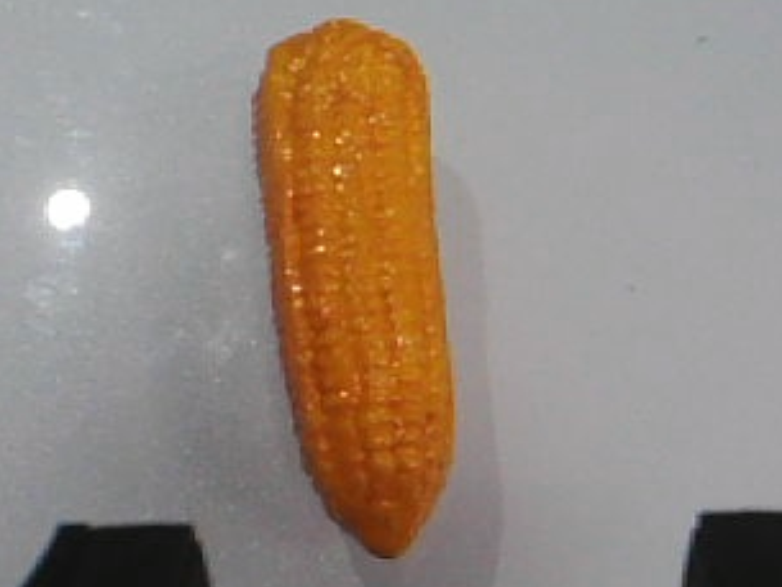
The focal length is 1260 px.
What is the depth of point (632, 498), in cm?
31.1
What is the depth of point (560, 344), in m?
0.33
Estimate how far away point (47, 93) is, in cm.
36.2
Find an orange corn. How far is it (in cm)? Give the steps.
Position in the image: (355, 280)
Edges: (333, 22), (384, 558)
Apparent span = sqrt((384 - 333)**2 + (558 - 22)**2) = 538 px
Physical span ~ 13.4 cm
Distance from the camera = focal length * physical span / apparent span = 1260 * 13.4 / 538 = 31.4 cm
